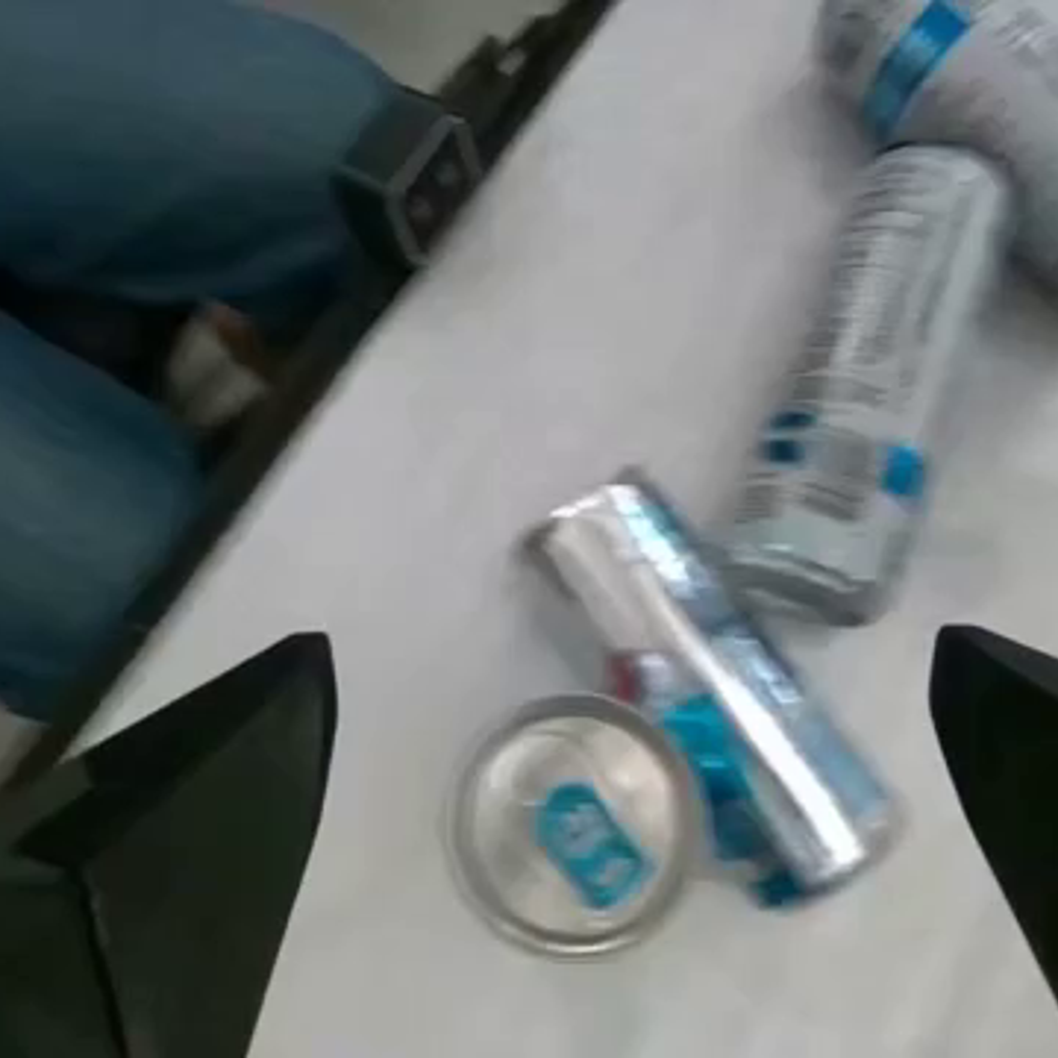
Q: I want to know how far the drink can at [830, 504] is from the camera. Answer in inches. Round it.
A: 11
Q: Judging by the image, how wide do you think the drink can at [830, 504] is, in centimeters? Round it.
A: 5
